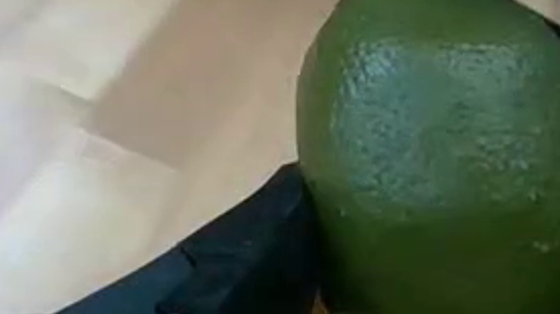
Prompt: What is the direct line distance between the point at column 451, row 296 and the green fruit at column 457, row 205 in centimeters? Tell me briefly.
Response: Around 1.3 cm.

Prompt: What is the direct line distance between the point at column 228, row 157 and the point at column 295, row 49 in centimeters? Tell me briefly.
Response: Around 9.4 cm.

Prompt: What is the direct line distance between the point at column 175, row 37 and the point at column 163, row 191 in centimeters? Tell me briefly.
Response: Around 9.7 cm.

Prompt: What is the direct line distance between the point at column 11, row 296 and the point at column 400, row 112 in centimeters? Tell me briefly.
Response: Around 18.1 cm.

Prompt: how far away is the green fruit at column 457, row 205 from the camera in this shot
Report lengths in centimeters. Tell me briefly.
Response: Somewhere near 8.6 cm.

